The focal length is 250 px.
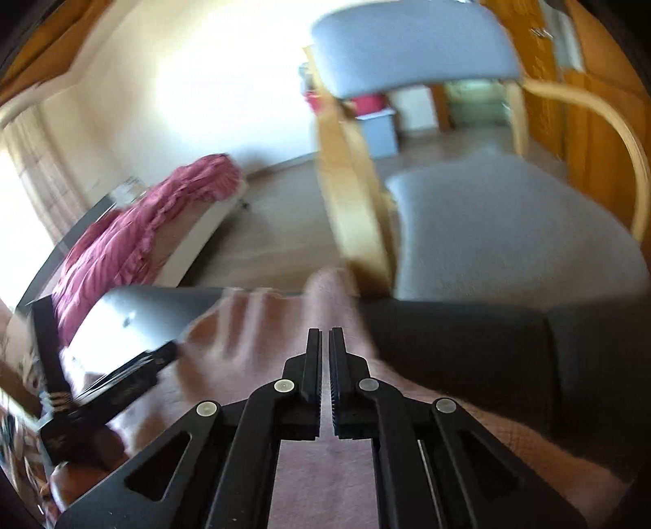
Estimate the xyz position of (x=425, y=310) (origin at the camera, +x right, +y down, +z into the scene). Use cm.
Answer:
(7.5, 2.8, 16.4)

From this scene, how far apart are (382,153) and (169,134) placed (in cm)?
216.9

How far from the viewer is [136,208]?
1169 mm

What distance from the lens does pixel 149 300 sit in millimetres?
335

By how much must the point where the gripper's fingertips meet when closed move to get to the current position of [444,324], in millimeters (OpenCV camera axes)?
(82, -1, 20)

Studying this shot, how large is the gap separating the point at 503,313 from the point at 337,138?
20.1cm

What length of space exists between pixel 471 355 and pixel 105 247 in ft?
4.58

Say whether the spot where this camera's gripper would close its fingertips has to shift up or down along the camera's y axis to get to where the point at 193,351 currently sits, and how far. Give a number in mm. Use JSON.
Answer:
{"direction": "down", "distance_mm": 35}

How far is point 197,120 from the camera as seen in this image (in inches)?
74.82

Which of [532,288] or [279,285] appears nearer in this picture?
[532,288]

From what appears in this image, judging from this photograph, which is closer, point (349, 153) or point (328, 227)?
point (349, 153)

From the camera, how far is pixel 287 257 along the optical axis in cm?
120.5

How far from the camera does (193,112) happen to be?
6.003 ft

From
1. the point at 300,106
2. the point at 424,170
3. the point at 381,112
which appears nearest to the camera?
the point at 424,170

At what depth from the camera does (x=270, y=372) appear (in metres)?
0.16

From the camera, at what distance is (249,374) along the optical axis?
0.537 feet

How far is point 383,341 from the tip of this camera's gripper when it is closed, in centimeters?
5.3

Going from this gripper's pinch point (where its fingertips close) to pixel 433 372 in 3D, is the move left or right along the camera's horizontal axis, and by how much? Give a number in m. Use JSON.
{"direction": "right", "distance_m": 0.068}

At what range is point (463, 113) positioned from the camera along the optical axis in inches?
68.51

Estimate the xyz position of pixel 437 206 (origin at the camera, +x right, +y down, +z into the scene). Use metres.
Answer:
(0.182, -0.099, 0.349)

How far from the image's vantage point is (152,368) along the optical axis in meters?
0.15

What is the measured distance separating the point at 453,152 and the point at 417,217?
4.816 feet

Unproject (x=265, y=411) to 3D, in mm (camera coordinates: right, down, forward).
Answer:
(-16, 41, 64)

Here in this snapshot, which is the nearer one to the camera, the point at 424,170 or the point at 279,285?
the point at 424,170

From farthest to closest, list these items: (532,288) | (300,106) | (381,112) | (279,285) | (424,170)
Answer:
(300,106), (381,112), (279,285), (424,170), (532,288)

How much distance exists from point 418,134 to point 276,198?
4.230 feet
